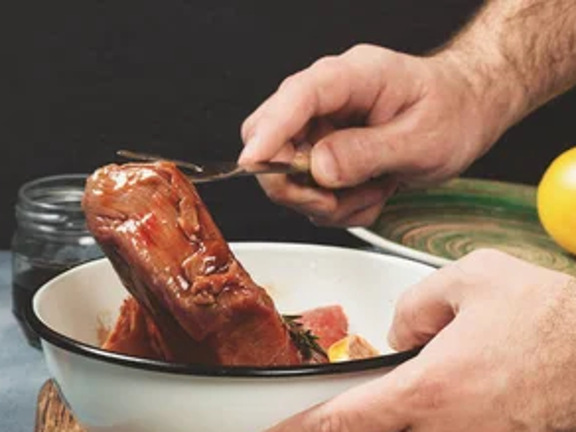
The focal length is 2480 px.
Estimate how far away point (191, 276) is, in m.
1.194
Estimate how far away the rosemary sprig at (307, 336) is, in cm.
127.9
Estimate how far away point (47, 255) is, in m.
1.528
